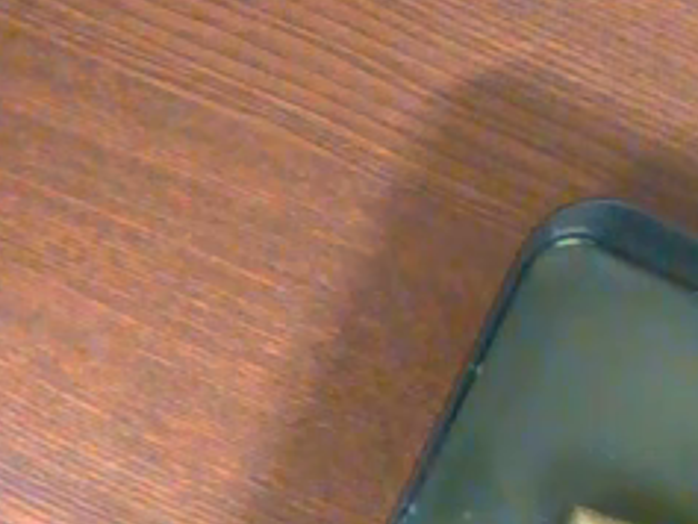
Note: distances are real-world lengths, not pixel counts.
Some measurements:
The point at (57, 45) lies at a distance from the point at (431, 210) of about 13.1 cm.
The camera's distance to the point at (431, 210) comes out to 30.9 cm.
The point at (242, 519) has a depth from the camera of 30.3 cm.
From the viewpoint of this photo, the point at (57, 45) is 31.7 cm away.
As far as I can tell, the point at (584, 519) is 28.6 cm from the camera.
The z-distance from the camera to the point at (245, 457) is 30.4 cm.
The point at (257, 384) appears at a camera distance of 30.6 cm.
